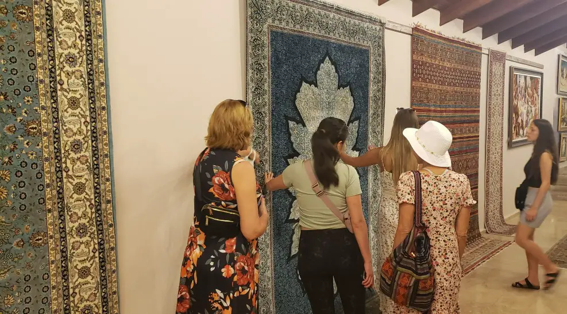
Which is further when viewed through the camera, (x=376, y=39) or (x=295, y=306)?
(x=376, y=39)

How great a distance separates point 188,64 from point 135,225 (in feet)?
3.07

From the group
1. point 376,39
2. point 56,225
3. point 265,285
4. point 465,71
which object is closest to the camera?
point 56,225

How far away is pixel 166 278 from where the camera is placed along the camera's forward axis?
245 cm

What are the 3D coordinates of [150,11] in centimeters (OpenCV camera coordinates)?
(-69, -75, 226)

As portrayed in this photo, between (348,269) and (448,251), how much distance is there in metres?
0.51

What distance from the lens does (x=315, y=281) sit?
2.32 metres

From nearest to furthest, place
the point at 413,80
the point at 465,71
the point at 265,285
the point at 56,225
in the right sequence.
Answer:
the point at 56,225, the point at 265,285, the point at 413,80, the point at 465,71

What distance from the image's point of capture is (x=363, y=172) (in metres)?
3.74

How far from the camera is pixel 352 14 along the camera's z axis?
138 inches

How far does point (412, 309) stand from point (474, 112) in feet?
14.2

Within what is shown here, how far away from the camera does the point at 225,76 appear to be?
106 inches

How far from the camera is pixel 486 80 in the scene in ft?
20.6

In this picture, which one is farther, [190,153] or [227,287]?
[190,153]

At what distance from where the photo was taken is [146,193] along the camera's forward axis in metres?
2.30

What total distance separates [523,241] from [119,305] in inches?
135

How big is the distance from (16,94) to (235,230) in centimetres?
106

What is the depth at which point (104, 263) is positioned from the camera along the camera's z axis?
209 cm

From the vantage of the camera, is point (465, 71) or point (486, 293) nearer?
point (486, 293)

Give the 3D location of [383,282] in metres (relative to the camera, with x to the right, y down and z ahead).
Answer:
(0.51, 0.64, 2.23)

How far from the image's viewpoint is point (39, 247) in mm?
1874

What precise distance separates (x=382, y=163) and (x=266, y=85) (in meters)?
0.91

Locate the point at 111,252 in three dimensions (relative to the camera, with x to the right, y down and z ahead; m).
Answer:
(-0.83, 0.46, 2.11)
